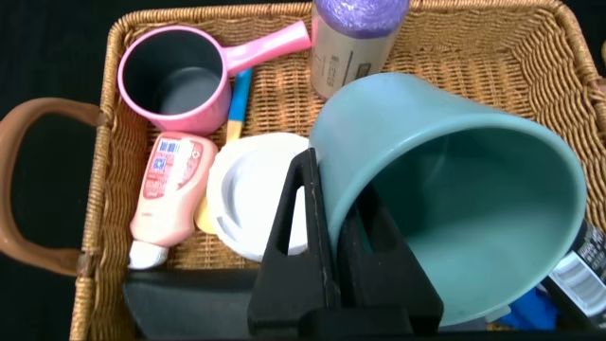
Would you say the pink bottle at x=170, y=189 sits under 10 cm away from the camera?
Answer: Nope.
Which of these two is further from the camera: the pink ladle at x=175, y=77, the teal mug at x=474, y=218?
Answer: The pink ladle.
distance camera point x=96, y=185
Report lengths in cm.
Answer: 21 cm.
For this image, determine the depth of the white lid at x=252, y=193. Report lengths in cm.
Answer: 24 cm.
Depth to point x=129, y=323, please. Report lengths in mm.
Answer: 227 mm.
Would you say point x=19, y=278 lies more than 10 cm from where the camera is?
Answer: Yep.
